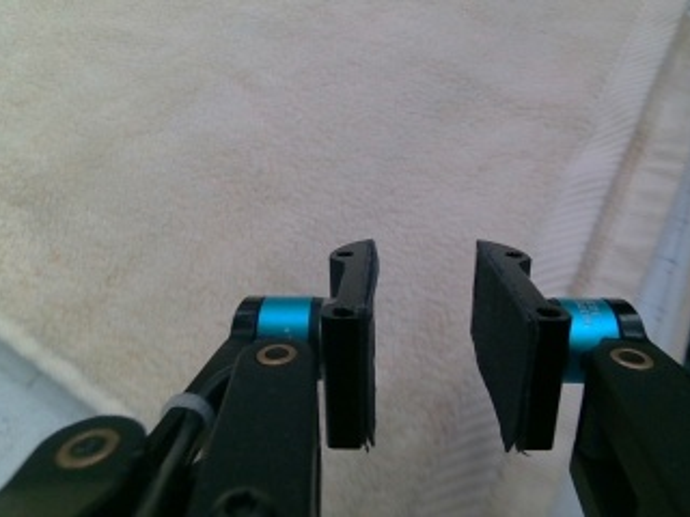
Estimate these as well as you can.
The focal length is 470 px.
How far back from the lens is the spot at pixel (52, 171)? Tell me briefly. About 19.6 centimeters from the camera.
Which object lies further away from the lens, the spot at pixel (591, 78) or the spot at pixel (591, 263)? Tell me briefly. The spot at pixel (591, 78), it's more distant.
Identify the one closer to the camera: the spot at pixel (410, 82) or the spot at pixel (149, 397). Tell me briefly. Going with the spot at pixel (149, 397).
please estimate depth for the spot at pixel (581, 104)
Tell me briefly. About 19.5 centimeters from the camera.
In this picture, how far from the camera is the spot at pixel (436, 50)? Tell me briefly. Estimated at 22.2 centimeters.
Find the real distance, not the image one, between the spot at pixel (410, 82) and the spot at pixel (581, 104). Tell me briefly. Looks like 7.5 centimeters.
